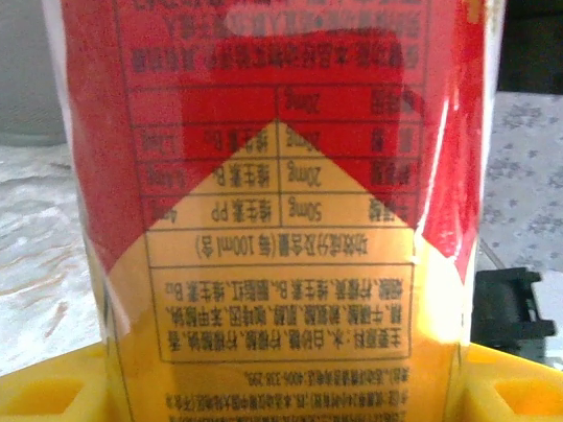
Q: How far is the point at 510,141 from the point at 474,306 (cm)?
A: 34.3 cm
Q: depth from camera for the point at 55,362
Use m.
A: 0.076 m
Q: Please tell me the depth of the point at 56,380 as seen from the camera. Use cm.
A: 7.0 cm
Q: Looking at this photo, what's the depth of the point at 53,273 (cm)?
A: 27.2 cm
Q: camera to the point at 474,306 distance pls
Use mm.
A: 363 mm
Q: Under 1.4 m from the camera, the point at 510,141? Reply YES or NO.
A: YES
